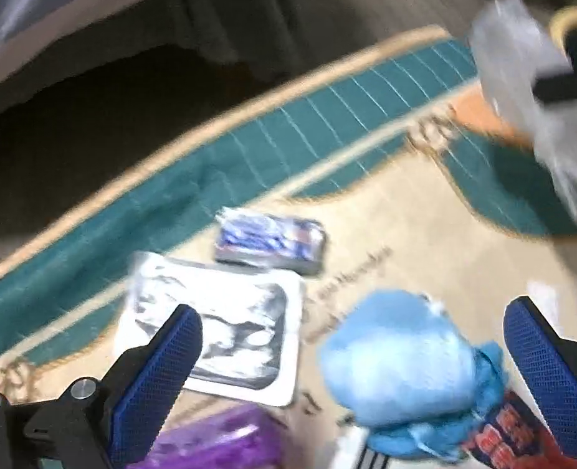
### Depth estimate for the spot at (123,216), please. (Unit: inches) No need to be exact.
9 inches.

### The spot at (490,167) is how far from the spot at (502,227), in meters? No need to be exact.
0.04 meters.

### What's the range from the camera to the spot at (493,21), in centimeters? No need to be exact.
14 centimeters.

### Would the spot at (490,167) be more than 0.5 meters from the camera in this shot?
No.

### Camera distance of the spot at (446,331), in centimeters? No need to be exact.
13 centimeters.

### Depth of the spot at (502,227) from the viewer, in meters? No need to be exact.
0.21 meters.

